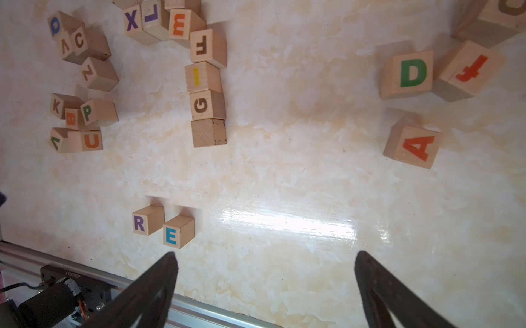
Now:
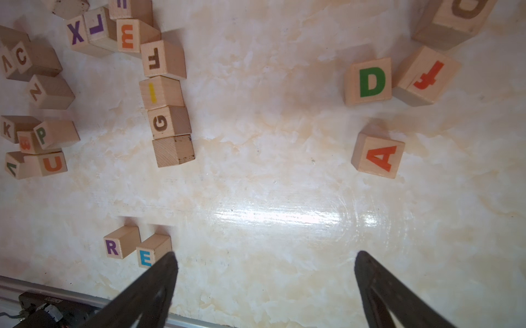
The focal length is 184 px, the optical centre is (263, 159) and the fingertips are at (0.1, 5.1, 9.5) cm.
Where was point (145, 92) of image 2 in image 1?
[189, 76]
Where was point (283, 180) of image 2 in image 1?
[312, 169]
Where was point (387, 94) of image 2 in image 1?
[428, 86]
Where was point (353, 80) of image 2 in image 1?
[393, 71]
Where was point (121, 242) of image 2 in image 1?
[148, 218]
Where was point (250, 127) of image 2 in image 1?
[284, 115]
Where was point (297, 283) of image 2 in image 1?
[318, 275]
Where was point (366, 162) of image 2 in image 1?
[402, 151]
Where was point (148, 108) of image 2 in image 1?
[191, 90]
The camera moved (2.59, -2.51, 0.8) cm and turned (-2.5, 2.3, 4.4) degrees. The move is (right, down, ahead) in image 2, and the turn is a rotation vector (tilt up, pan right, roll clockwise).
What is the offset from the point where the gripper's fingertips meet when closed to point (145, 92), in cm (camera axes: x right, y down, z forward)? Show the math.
Same point in image 1: (189, 76)
Lens distortion: small
Corrected for the turn = (189, 76) rotated by (2.5, -2.3, -4.4) degrees = (172, 71)
Parallax in x = 172 - 145 = 27 px
Pixels from centre = 172 - 263 = -91 px
Depth = (focal length * move right - pixels from centre * move ahead) / parallax = (184 * 2.59 - (-91) * 0.8) / 27 = (476.56 - (-72.8)) / 27 = 549.36 / 27 = 20.3 cm
Right of the camera ~ -13.0 cm
Down from the camera ~ -6.9 cm
Offset = (right, down, depth) - fingertips = (-13.0, -6.9, 20.3) - (0.1, 5.1, 9.5) = (-13.1, -12.0, 10.8) cm
If I closed now, would that point be between the fingertips? no
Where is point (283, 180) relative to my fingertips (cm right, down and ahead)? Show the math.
Same point in image 1: (312, 169)
Lens distortion: small
Corrected for the turn = (312, 169) rotated by (2.5, -2.3, -4.4) degrees = (304, 157)
Parallax in y = 157 - 180 = -23 px
Pixels from centre = 157 - 159 = -2 px
Depth = (focal length * move down - pixels from centre * move ahead) / parallax = (184 * (-2.51) - (-2) * 0.8) / (-23) = (-461.84 - (-1.6)) / (-23) = -460.24 / (-23) = 20.0 cm
Right of the camera ~ 2.3 cm
Down from the camera ~ 2.1 cm
Offset = (right, down, depth) - fingertips = (2.3, 2.1, 20.0) - (0.1, 5.1, 9.5) = (2.2, -3.0, 10.5) cm
If I closed now, would that point be between the fingertips? no
